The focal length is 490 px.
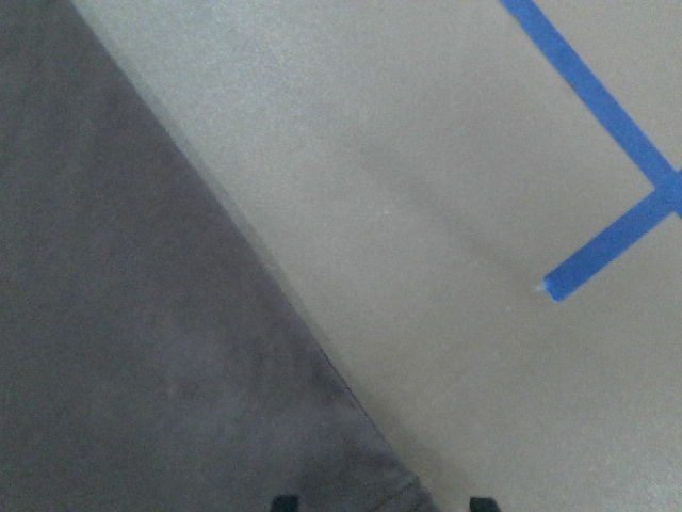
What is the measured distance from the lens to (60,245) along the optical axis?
175 millimetres

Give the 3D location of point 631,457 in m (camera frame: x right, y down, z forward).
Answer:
(0.098, 0.068, 0.166)

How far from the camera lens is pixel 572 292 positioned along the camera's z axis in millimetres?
173

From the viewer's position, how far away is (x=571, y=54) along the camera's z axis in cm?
18.5

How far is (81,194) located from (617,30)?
0.21m

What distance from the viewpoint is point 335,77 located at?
0.18 meters

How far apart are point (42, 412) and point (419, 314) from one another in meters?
0.13

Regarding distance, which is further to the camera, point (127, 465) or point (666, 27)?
point (666, 27)

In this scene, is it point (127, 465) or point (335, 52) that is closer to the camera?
point (127, 465)

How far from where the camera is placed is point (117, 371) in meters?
0.17

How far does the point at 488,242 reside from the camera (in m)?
0.17

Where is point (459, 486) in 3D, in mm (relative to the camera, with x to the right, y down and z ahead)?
(39, 78, 165)

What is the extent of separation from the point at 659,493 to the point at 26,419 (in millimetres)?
215

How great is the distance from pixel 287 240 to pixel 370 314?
0.04 meters

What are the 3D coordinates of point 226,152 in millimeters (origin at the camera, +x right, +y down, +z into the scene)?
(-42, -37, 180)

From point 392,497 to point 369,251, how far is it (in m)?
0.08

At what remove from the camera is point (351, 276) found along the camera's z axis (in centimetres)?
17.4

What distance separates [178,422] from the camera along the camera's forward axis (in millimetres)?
167

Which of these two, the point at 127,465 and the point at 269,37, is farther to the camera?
the point at 269,37

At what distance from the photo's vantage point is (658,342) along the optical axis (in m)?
0.17

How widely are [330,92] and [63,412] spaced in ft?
0.48
